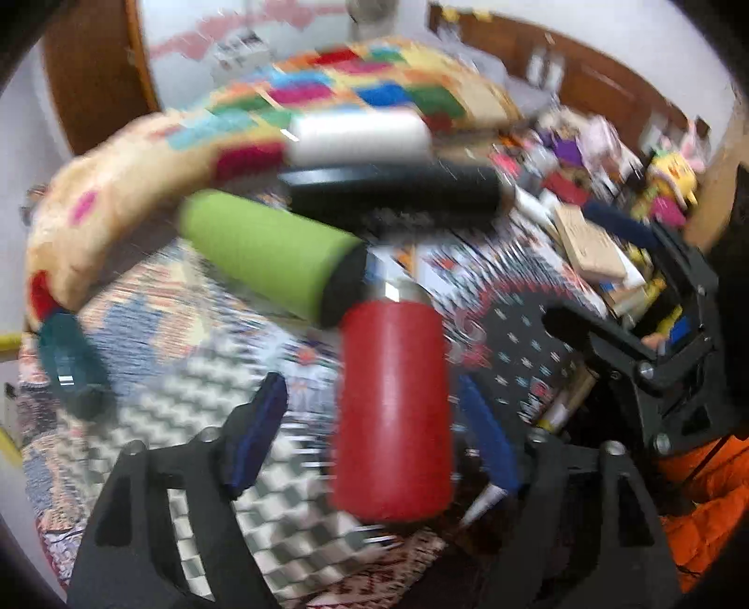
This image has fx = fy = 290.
- How wide is the red cup at (393, 412), so I know how far to open the claw in inches?
- My estimate is 1.9 in.
- Which one is closer to the lens, the black cup at (398, 192) or the green cup at (271, 253), in this image?
- the green cup
- For this image, determine the depth of the white cup at (360, 136). [inches]
- I'd estimate 9.3 in.
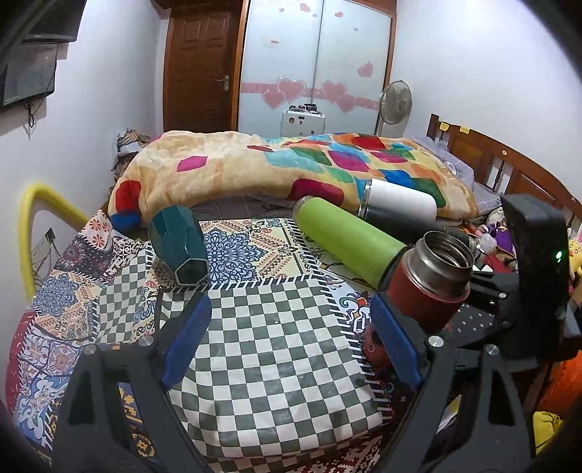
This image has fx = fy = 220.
- Which one is closer to the lens, the green tumbler at (346, 242) or the rolled colourful blanket at (255, 171), in this image?
- the green tumbler
- For this image, determine the depth of the teal faceted cup at (180, 249). [inches]
- I'd estimate 8.7 in.
